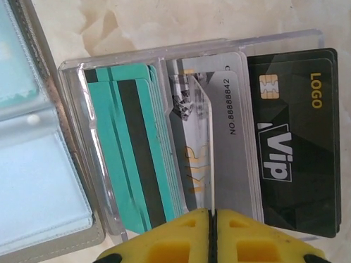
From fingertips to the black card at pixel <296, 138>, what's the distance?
5.6 cm in a straight line.
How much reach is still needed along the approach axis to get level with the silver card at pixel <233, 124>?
That'd be 3.9 cm.
